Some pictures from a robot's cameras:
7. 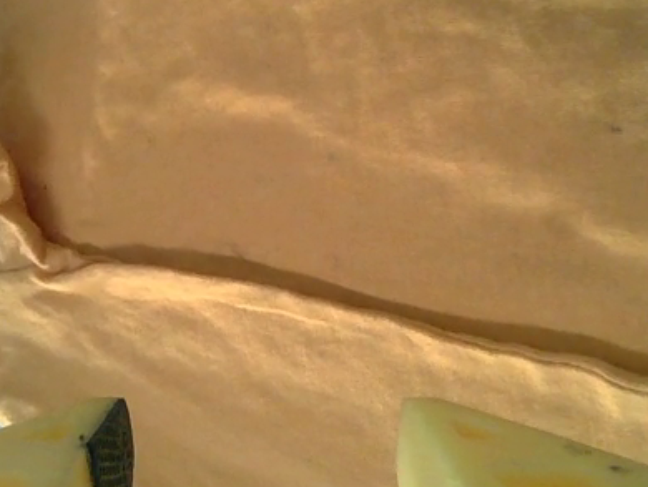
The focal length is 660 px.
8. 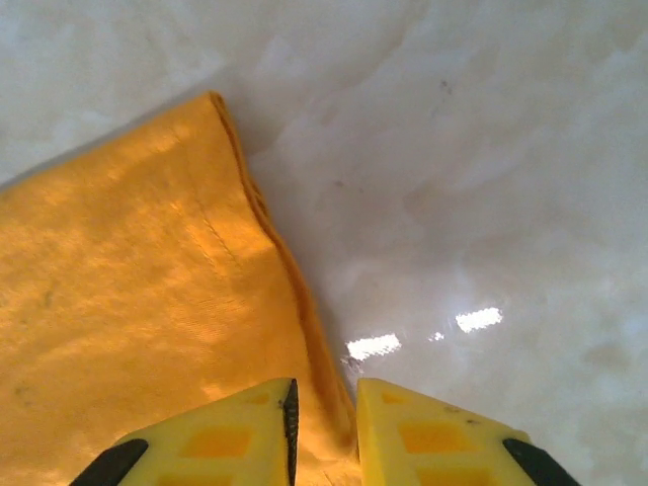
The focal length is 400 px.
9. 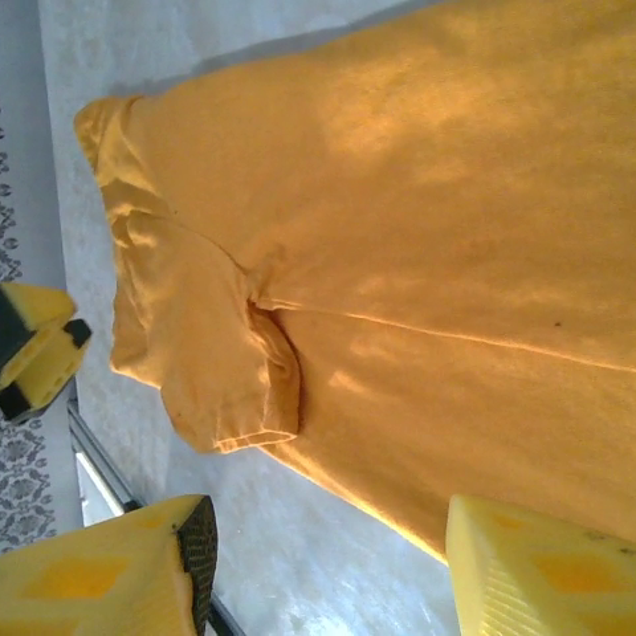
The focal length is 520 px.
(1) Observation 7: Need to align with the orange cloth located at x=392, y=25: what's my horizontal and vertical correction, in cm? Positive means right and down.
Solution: 3.4, -3.6
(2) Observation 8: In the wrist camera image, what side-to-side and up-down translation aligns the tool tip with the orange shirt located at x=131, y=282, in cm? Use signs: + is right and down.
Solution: -6.2, -0.7
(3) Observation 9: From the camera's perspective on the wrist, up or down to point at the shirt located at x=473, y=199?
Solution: up
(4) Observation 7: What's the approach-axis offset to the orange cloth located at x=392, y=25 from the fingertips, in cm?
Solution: 9.8
